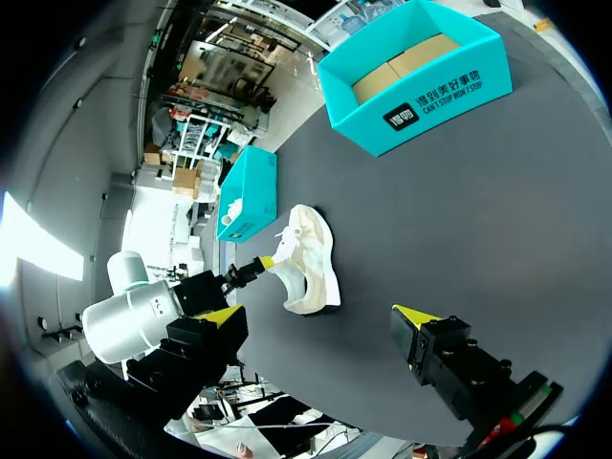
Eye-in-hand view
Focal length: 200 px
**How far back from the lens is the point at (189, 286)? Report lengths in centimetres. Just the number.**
26.9

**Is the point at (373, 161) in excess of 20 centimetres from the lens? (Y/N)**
Y.

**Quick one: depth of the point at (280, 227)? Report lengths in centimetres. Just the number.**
68.8

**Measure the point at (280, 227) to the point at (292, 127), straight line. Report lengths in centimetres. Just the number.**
223.7

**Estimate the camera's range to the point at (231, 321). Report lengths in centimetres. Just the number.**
8.9

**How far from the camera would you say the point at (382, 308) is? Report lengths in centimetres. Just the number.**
36.5

